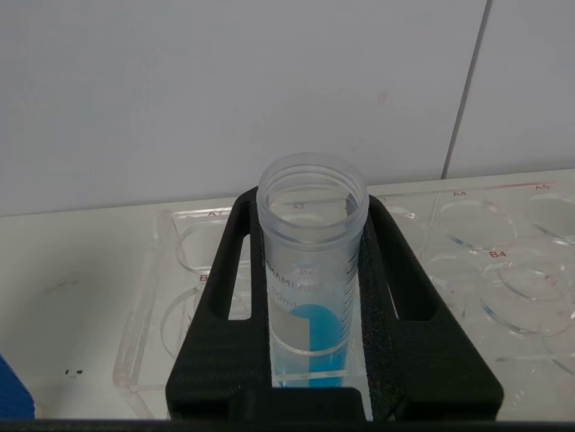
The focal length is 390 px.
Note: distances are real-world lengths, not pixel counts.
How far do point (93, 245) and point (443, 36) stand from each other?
0.883 feet

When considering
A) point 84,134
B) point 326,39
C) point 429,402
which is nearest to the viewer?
point 429,402

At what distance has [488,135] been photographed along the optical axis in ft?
0.93

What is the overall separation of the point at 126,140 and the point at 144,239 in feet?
0.23

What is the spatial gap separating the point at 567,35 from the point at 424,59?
0.09m

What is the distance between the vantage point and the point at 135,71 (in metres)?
0.23

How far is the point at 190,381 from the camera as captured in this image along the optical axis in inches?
2.60

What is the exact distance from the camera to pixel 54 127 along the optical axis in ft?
0.83

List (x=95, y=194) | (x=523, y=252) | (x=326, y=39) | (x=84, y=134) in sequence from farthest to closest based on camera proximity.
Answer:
(x=95, y=194)
(x=84, y=134)
(x=326, y=39)
(x=523, y=252)

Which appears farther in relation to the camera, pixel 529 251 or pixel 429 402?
pixel 529 251

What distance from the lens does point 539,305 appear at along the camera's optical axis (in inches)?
8.19

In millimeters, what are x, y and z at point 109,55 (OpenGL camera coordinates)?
(-106, 96, -225)

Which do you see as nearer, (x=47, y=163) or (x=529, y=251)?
(x=529, y=251)

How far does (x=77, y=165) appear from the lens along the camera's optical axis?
274 mm

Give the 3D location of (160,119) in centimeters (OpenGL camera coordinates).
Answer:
(-8.5, 6.4, -25.5)

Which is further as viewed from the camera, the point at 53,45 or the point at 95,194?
the point at 95,194

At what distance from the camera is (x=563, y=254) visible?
209 millimetres

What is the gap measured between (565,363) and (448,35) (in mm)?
193

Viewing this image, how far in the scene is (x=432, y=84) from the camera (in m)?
0.25

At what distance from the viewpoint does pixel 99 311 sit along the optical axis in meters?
0.23

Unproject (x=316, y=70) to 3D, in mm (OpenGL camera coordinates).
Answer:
(18, 91, -241)

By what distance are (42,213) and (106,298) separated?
111mm

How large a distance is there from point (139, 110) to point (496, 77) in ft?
0.77
